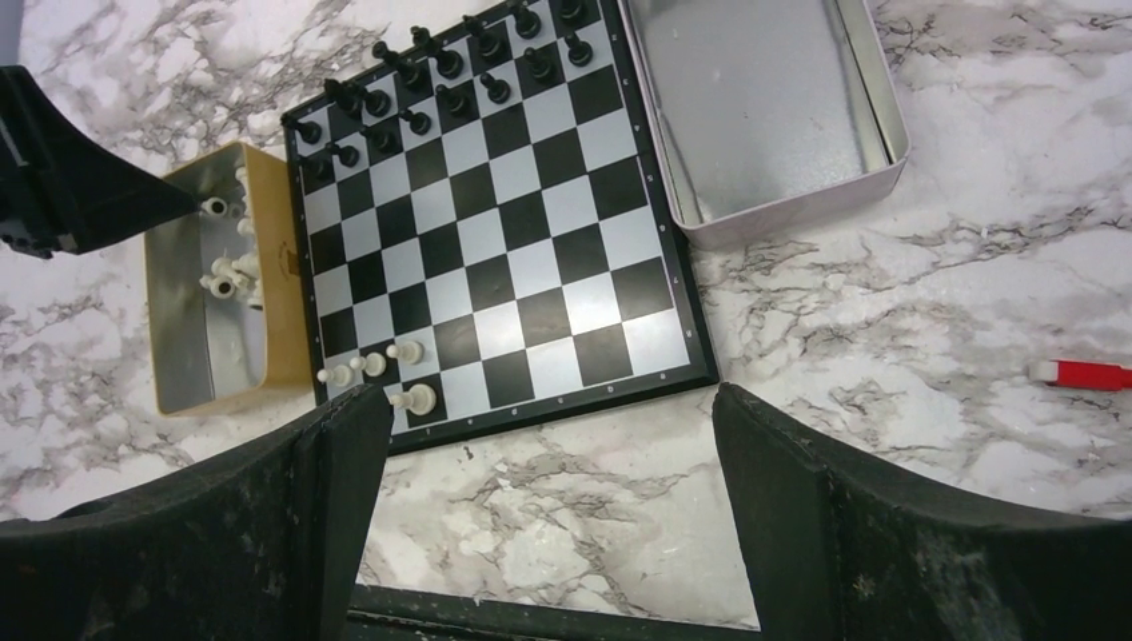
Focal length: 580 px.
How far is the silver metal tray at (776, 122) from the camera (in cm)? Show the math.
Physical size ≈ 12.8 cm
Edge pixels: (653, 129), (887, 68)
Size in pixels = √((887 − 653)² + (129 − 68)²) = 242 px
Distance from the camera = focal length × physical size / size in pixels = 580 × 12.8 / 242 = 30.7 cm
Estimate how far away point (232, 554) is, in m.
0.081
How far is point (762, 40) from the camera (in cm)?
33.9
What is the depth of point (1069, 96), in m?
0.283
